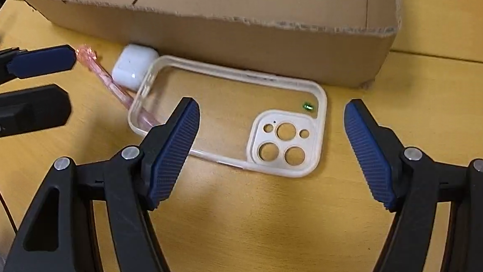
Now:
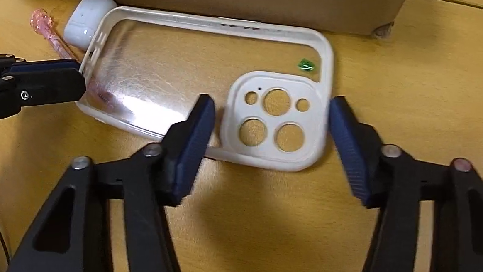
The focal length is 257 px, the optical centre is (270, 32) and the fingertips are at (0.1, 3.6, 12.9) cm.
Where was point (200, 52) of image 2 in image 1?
[229, 94]
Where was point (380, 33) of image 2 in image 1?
[364, 86]
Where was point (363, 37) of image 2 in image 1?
[351, 88]
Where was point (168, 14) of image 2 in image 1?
[203, 65]
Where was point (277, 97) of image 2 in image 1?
[286, 128]
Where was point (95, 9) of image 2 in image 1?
[141, 57]
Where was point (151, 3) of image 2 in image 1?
[188, 54]
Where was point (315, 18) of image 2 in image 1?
[316, 74]
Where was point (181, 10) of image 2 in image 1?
[213, 62]
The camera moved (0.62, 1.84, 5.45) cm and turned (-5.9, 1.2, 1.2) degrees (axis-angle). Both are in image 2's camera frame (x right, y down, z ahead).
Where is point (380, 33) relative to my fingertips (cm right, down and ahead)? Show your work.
Same point in image 1: (364, 86)
Lens distortion: small
Without the rotation = (364, 86) rotated by (5.9, -1.2, -1.2) degrees = (357, 57)
Disparity in y = 57 − 33 = 24 px
Pixels from centre = 57 − 32 = 25 px
Depth = (focal length × move down − pixels from centre × move ahead) ÷ disparity = (257 × 1.84 − 25 × 5.45) ÷ 24 = (472.88 − 136.25) ÷ 24 = 336.63 ÷ 24 = 14.0 cm
Right of the camera ≈ 6.4 cm
Down from the camera ≈ 0.1 cm
Offset = (right, down, depth) − fingertips = (6.4, 0.1, 14.0) − (0.1, 3.6, 12.9) = (6.3, -3.5, 1.1) cm
Between the fingers? no
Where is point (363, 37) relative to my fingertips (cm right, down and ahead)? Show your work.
Same point in image 1: (351, 88)
Lens distortion: too large to triangulate
Depth by eye ≈ 14.6 cm
Right of the camera ≈ 5.5 cm
Down from the camera ≈ 0.3 cm
Offset = (right, down, depth) − fingertips = (5.5, 0.3, 14.6) − (0.1, 3.6, 12.9) = (5.4, -3.3, 1.7) cm
Between the fingers? no
